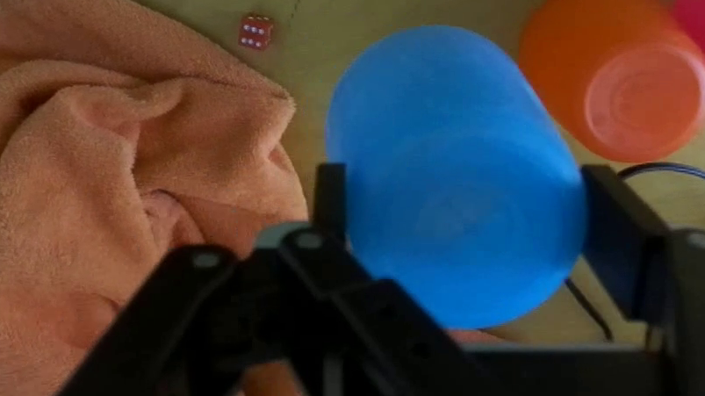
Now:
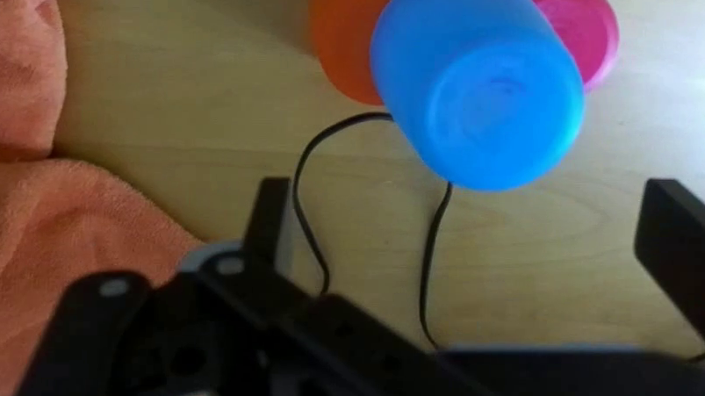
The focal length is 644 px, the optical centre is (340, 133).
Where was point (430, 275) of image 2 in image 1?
out of view
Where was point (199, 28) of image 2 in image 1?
hidden
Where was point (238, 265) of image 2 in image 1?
on the gripper
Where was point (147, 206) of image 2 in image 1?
hidden
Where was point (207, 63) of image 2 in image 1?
hidden
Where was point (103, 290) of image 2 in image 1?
on the gripper
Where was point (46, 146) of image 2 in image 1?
hidden
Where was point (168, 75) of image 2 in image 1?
hidden
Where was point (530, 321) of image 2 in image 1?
out of view
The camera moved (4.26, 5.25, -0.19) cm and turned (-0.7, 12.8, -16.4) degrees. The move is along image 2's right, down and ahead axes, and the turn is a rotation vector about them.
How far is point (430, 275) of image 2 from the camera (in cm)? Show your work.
Same point in image 1: out of view, so can't triangulate
Depth by eye: about 42.3 cm
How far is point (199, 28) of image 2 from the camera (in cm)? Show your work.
Same point in image 1: hidden, so can't triangulate
Depth by eye: about 36.7 cm
